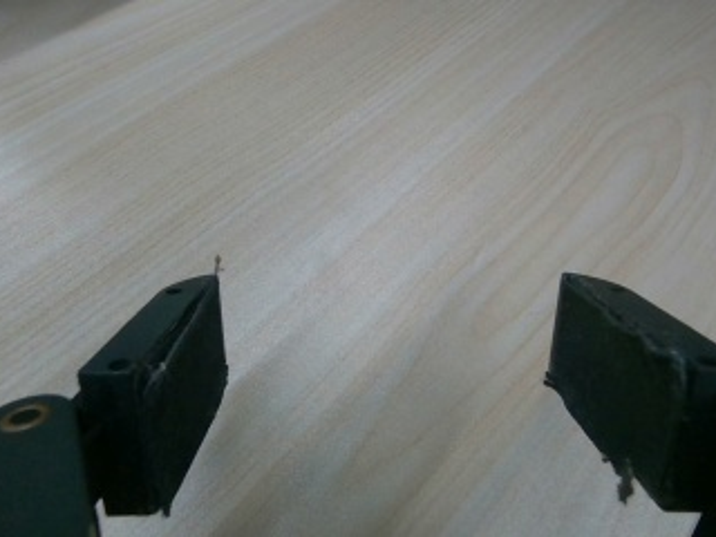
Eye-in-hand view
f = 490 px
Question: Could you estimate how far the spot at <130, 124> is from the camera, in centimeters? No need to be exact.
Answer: 15 cm

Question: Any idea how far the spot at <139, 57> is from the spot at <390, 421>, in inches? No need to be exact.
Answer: 6 in

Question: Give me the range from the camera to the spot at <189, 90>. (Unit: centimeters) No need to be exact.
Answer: 16 cm

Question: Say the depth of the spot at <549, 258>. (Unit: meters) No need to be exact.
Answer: 0.15 m

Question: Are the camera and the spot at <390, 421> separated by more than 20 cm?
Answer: no

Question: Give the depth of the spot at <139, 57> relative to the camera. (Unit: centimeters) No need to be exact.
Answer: 17 cm

